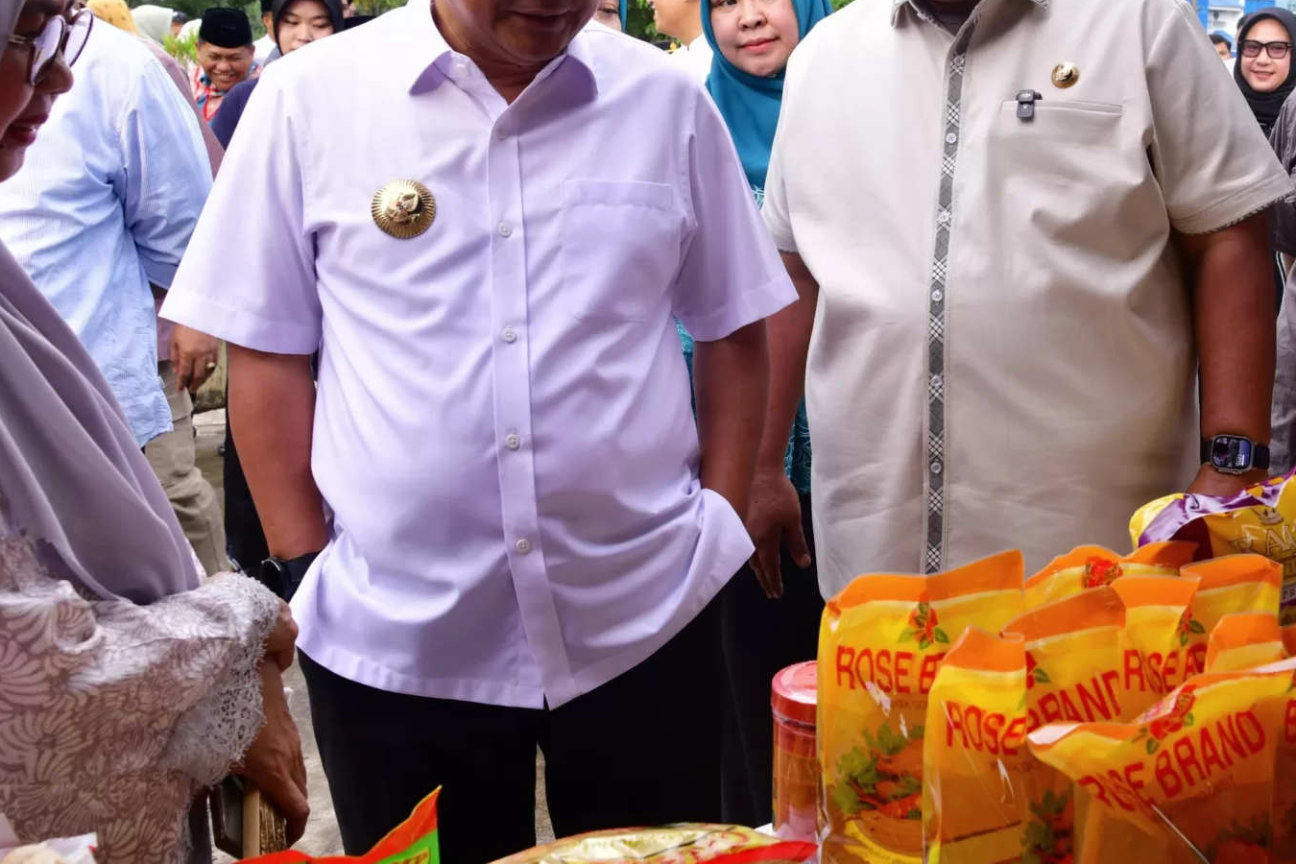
> What's the z-distance of the plastic packet of cooking oil at pixel (1008, 819) from the camera? Round it.
Depth: 1.1 metres.
> What's the distance to the black trousers at pixel (497, 753) from the camera position? Round it.
Approximately 1.8 metres.
